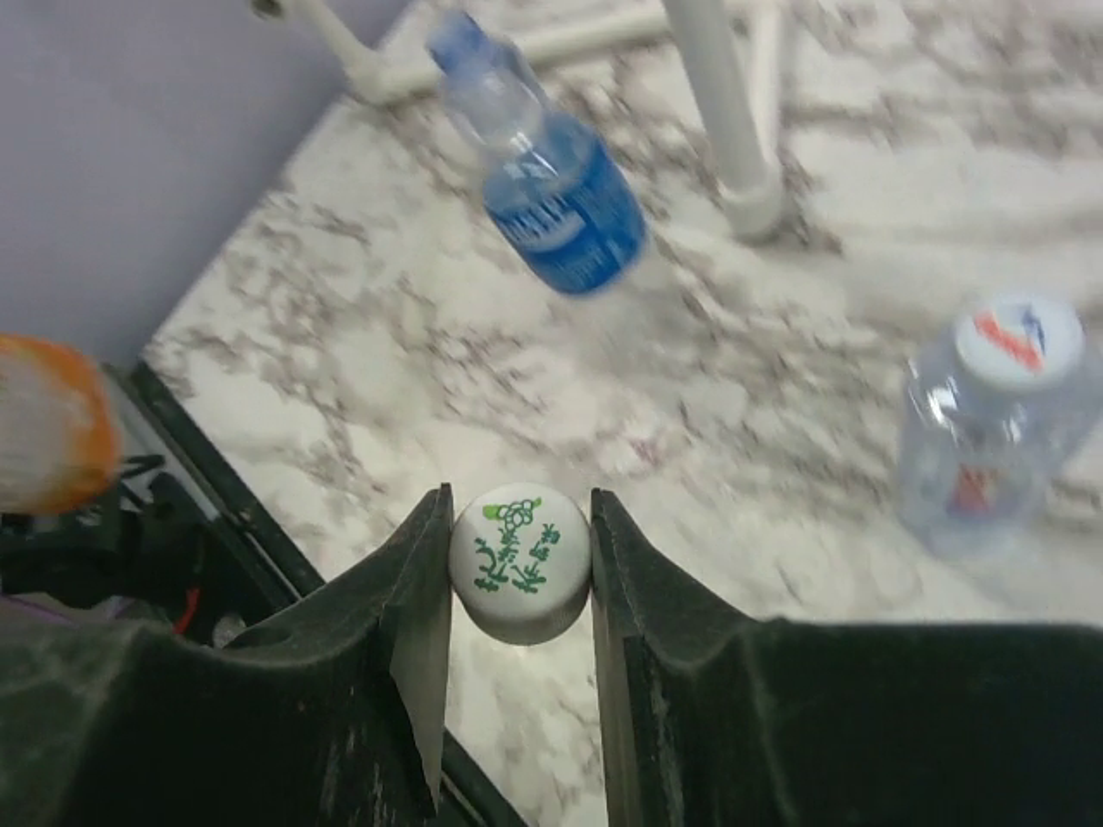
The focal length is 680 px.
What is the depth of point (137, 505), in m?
0.58
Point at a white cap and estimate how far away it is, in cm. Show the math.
Position in the image: (519, 555)
Endpoints: (520, 483), (520, 643)
Apparent size = 643 - 483 = 160 px
True size ≈ 3.1 cm
Distance = focal length · true size / apparent size = 680 · 3.1 / 160 = 13.2 cm
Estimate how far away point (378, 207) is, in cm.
61.4
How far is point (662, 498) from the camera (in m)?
0.41
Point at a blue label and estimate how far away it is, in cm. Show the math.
Position in the image: (579, 233)
Endpoints: (521, 255), (631, 194)
Apparent size = √((631 - 521)² + (255 - 194)²) = 126 px
True size ≈ 6.1 cm
Distance = focal length · true size / apparent size = 680 · 6.1 / 126 = 32.9 cm
